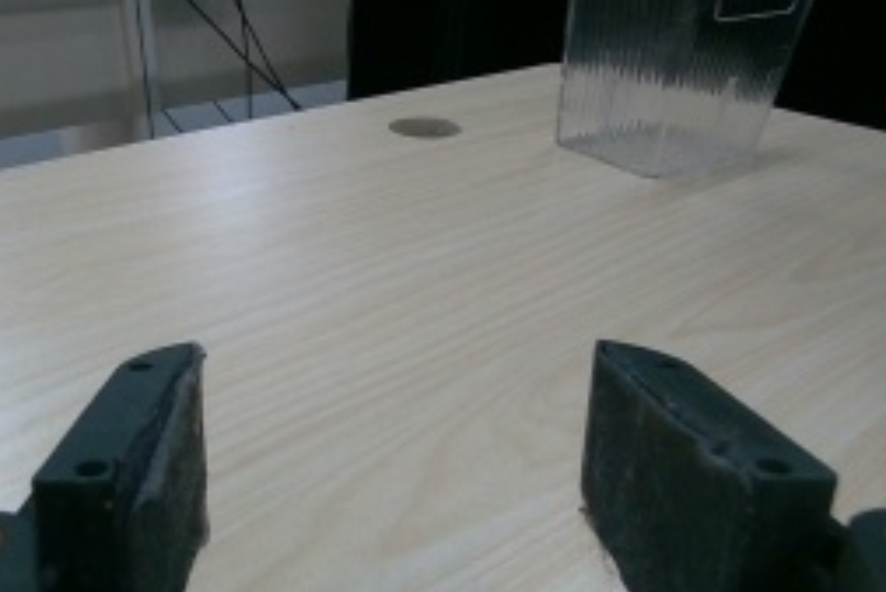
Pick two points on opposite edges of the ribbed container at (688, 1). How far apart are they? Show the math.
Real size: about 12.4 cm
Opposite edges: (568, 29), (779, 82)
Size in pixels = sqrt((779 - 568)^2 + (82 - 29)^2) = 218 px
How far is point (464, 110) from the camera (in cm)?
54.2
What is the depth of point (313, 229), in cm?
36.7
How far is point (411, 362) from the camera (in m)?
0.272
